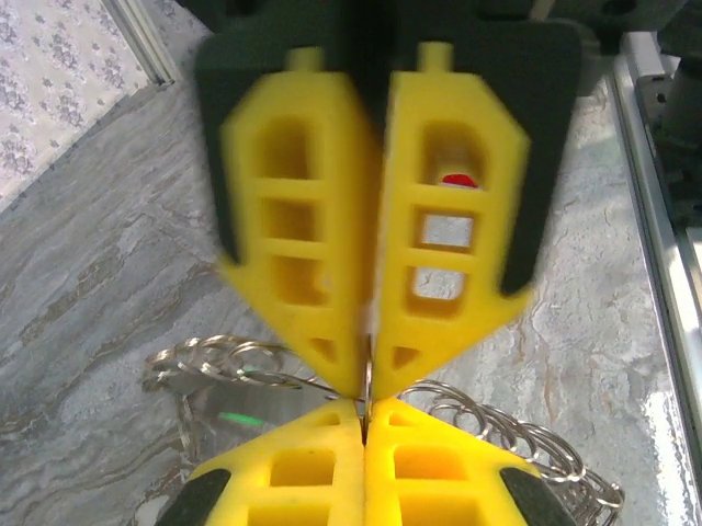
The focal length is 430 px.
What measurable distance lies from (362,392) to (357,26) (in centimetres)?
6.5

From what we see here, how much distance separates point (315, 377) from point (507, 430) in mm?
127

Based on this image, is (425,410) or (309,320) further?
(425,410)

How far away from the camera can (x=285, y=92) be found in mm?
64

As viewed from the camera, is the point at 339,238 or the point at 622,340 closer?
the point at 339,238

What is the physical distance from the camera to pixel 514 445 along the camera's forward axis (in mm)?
232

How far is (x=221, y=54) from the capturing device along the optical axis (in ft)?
0.21

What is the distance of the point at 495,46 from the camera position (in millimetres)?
56

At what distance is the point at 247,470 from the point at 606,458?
0.750ft

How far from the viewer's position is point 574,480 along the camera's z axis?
0.695ft

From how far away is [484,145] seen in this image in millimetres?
62

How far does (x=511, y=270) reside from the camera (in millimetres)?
67

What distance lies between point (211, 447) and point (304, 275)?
244 millimetres

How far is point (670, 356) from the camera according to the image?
25.0cm

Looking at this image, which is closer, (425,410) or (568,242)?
(425,410)

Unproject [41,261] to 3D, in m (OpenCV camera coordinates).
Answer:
(-0.343, -0.003, 0.464)

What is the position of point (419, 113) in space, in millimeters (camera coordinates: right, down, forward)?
(9, -22, 62)
